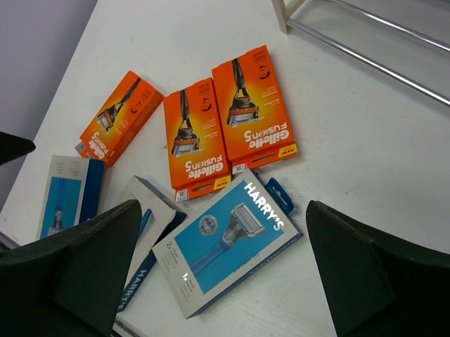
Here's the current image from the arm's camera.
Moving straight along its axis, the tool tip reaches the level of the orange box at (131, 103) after 35.4 cm.
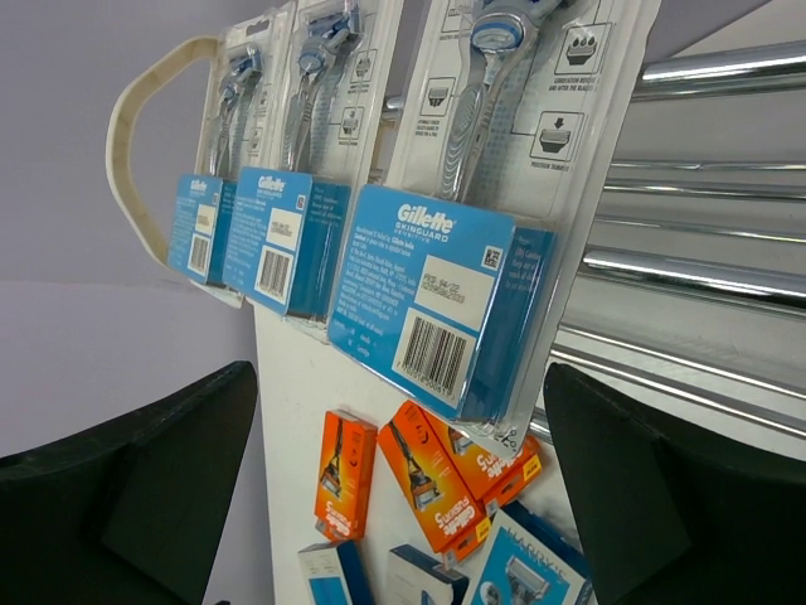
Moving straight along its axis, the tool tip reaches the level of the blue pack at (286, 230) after 11.1 cm.
